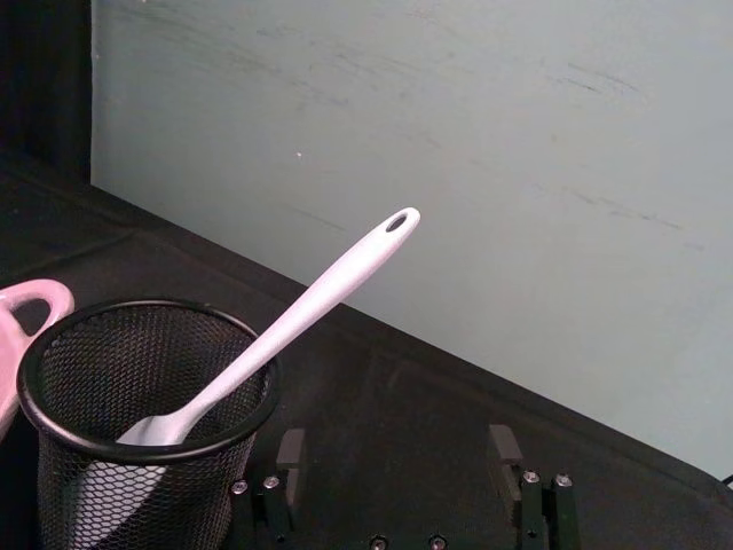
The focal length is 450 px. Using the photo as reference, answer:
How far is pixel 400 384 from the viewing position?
0.370 m

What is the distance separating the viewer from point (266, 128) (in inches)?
28.81

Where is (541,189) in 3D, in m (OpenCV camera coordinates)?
(0.248, -0.123, 0.638)

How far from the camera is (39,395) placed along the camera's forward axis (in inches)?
5.86

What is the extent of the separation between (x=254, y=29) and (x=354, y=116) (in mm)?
202

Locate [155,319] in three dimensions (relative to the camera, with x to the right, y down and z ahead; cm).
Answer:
(-9.6, 2.0, 20.6)

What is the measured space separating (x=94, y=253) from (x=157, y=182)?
1.614 feet

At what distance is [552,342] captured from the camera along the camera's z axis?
71.6 centimetres

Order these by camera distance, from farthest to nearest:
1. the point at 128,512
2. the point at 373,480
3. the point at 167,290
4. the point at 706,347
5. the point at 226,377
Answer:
1. the point at 706,347
2. the point at 167,290
3. the point at 373,480
4. the point at 226,377
5. the point at 128,512

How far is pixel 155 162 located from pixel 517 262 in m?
0.658

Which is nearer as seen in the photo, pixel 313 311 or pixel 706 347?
pixel 313 311

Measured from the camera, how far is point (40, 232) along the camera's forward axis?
1.293ft

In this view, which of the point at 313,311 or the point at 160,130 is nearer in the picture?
the point at 313,311

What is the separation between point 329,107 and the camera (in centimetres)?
68.8

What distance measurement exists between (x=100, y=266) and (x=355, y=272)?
11.64 inches

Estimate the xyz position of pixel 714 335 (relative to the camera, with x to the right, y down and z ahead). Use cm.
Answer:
(49.7, 8.4, 63.7)

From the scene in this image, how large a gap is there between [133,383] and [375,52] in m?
0.580

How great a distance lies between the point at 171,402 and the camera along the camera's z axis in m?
0.227

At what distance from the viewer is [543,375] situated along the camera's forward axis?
2.439 feet

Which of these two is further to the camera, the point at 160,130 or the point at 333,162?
the point at 160,130

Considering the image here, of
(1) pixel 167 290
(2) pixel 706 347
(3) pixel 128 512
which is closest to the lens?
(3) pixel 128 512

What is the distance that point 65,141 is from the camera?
2.600 ft

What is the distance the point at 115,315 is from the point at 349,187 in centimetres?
55.9
